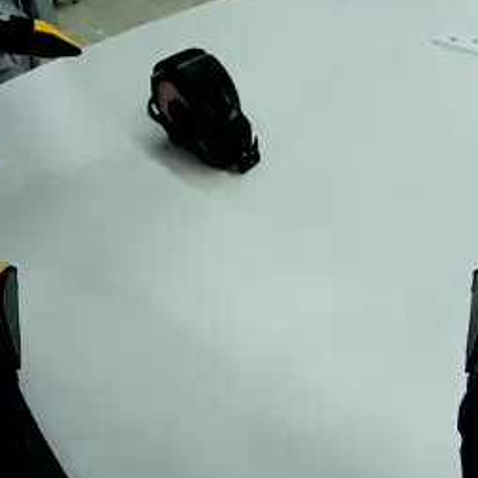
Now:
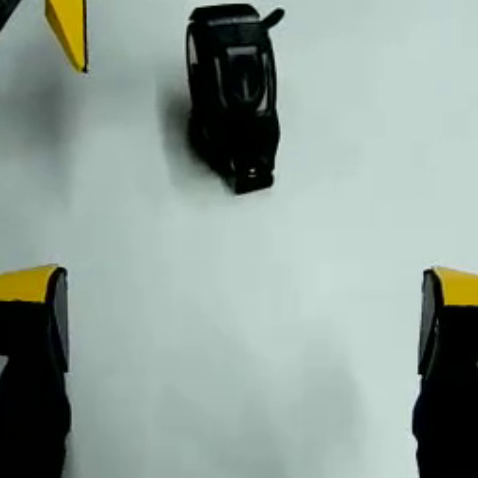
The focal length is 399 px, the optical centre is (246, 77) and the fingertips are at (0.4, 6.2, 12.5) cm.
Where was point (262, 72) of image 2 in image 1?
[228, 86]
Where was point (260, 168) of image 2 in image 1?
[249, 150]
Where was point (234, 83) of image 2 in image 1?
[217, 98]
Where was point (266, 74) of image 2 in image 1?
[229, 88]
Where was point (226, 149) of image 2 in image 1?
[224, 148]
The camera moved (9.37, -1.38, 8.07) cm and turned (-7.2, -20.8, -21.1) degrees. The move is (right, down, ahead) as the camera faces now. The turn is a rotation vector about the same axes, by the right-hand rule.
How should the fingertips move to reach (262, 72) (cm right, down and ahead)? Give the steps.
Same point in image 1: (228, 86)
Lens distortion: small
Without the rotation = (228, 86) rotated by (7.2, 20.8, 21.1) degrees = (382, 56)
Disparity in x = 382 - 262 = 120 px
Pixels from centre = 382 - 246 = 136 px
Depth = (focal length * move right - pixels from centre * move ahead) / disparity = (399 * 9.37 - 136 * 8.07) / 120 = (3738.63 - 1097.52) / 120 = 2641.11 / 120 = 22.0 cm
Right of the camera = (x - centre x) * depth / focal length = (262 - 246) * 22.0 / 399 = 0.9 cm
Down from the camera = (y - centre y) * depth / focal length = (72 - 77) * 22.0 / 399 = -0.3 cm
Offset = (right, down, depth) - fingertips = (0.9, -0.3, 22.0) - (0.4, 6.2, 12.5) = (0.5, -6.5, 9.5) cm
Would closing now pinch that exact spot? no
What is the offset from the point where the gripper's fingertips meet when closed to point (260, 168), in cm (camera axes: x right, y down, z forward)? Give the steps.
Same point in image 1: (249, 150)
Lens distortion: small
Without the rotation = (249, 150) rotated by (7.2, 20.8, 21.1) degrees = (377, 126)
Disparity in x = 377 - 260 = 117 px
Pixels from centre = 377 - 246 = 131 px
Depth = (focal length * move right - pixels from centre * move ahead) / disparity = (399 * 9.37 - 131 * 8.07) / 117 = (3738.63 - 1057.17) / 117 = 2681.46 / 117 = 22.9 cm
Right of the camera = (x - centre x) * depth / focal length = (260 - 246) * 22.9 / 399 = 0.8 cm
Down from the camera = (y - centre y) * depth / focal length = (168 - 77) * 22.9 / 399 = 5.2 cm
Offset = (right, down, depth) - fingertips = (0.8, 5.2, 22.9) - (0.4, 6.2, 12.5) = (0.4, -1.0, 10.4) cm
Would closing now pinch that exact spot? no
